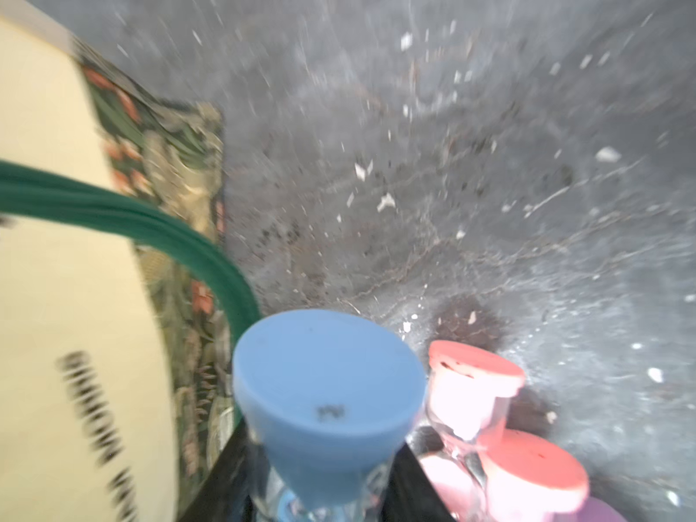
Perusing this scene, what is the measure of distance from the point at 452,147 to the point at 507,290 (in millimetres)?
83

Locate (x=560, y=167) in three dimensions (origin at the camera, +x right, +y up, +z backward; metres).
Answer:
(0.113, 0.047, -0.167)

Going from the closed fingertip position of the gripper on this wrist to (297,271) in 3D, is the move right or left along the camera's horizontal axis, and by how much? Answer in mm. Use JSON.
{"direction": "left", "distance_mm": 28}

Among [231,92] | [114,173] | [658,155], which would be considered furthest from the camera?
[231,92]

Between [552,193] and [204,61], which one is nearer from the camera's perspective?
[552,193]

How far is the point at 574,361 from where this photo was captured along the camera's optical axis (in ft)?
0.546

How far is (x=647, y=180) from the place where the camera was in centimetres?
16.0

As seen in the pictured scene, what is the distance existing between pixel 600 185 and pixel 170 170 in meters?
0.242

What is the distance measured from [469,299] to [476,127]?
0.093 meters

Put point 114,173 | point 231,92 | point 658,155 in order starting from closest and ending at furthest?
point 114,173, point 658,155, point 231,92

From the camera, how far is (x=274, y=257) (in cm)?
20.2

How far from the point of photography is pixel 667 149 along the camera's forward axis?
0.158m

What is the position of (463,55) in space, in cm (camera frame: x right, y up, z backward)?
(6.6, 11.1, -17.6)

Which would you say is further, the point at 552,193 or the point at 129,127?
the point at 552,193

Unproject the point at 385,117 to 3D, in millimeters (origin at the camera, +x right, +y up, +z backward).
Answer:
(22, 84, -185)

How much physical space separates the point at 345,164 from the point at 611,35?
0.148m

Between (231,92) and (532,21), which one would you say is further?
(231,92)

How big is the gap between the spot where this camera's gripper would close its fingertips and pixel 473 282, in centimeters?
12.0

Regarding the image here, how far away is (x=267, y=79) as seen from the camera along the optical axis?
0.201 m

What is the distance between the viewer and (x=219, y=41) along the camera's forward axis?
20.8 centimetres

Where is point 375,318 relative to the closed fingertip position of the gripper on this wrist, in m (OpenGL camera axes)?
(0.024, 0.017, -0.093)

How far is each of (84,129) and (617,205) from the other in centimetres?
25.9

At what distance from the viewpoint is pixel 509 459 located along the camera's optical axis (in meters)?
0.147

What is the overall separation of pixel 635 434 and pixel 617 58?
17.9 centimetres

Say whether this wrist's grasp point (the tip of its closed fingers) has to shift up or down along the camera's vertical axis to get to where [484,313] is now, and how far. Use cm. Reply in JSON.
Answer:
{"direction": "up", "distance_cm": 2.3}

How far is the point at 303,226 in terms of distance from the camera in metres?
0.197

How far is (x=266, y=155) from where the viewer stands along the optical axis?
0.202 m
